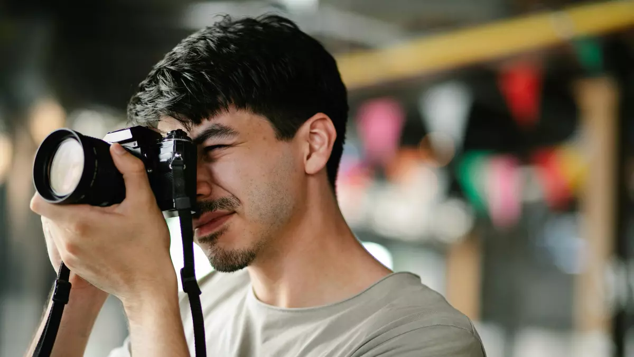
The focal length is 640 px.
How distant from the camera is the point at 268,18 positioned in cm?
112

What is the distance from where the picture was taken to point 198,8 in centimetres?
356

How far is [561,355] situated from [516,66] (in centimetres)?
415

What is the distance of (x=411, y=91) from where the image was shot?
4.46 metres

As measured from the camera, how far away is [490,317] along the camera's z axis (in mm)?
8586

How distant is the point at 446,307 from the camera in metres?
0.95

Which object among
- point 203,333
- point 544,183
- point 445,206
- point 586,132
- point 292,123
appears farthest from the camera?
point 445,206

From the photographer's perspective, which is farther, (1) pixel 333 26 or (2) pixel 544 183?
(2) pixel 544 183

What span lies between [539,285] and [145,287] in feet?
27.8

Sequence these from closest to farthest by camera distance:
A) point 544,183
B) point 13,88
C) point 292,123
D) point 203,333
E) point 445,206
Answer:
point 203,333 → point 292,123 → point 13,88 → point 544,183 → point 445,206

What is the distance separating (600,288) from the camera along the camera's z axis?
365 centimetres

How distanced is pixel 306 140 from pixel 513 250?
8194 millimetres

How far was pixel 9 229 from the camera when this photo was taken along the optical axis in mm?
3537

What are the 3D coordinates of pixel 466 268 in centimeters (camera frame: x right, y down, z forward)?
(187, 113, 800)

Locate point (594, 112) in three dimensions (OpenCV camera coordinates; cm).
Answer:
(171, -41, 394)

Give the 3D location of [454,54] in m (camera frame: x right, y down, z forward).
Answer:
(0.79, -0.71, 3.68)

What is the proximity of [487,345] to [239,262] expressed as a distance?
6604 mm

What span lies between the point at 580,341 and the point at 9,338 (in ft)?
12.3

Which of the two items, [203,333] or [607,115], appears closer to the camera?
[203,333]

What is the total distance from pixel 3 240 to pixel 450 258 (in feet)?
19.5

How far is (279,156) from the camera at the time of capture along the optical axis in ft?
3.34

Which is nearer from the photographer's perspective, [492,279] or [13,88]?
[13,88]

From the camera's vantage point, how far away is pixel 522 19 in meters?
3.35
